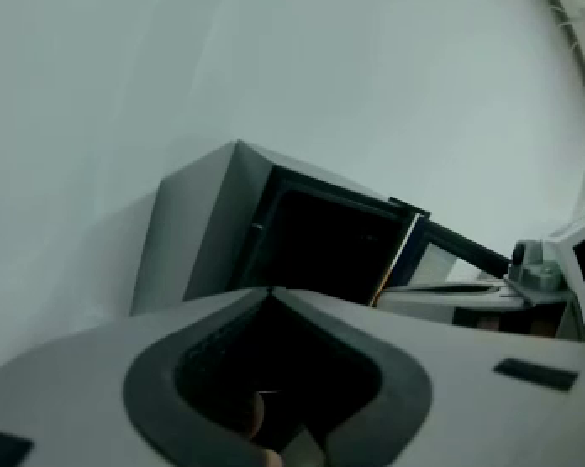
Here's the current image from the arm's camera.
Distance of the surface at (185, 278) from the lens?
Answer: ~83.1 centimetres
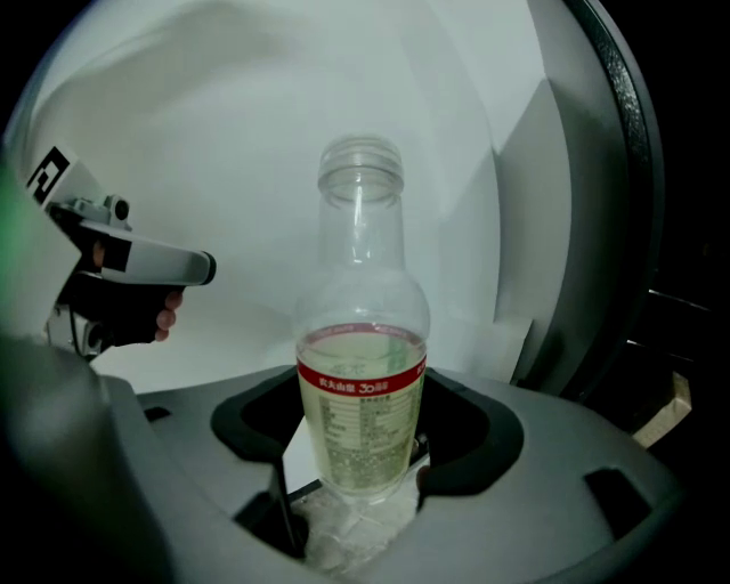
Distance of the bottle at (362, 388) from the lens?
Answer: ~5.4 centimetres
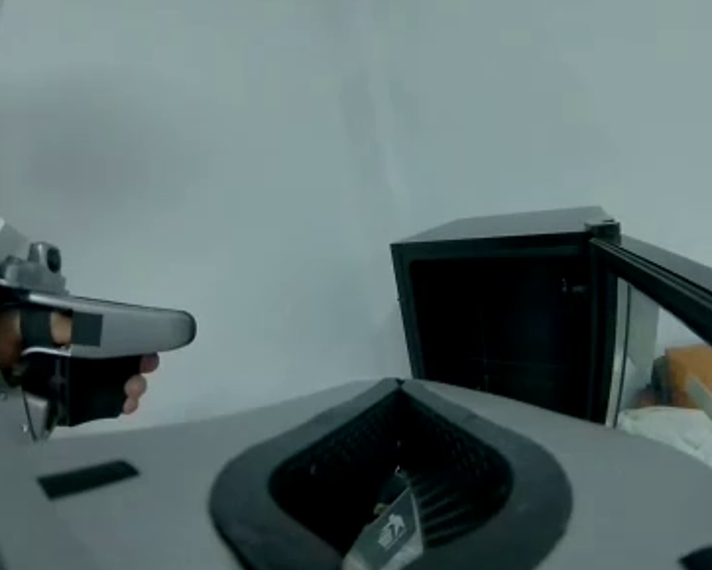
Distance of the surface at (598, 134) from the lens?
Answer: ~47.7 centimetres
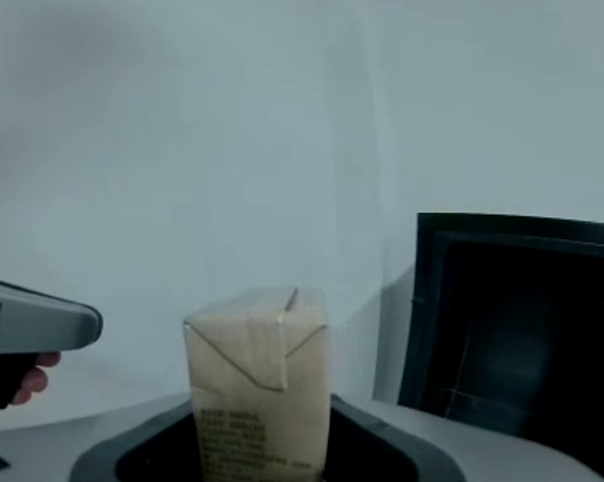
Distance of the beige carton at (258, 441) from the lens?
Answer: ~5.9 centimetres
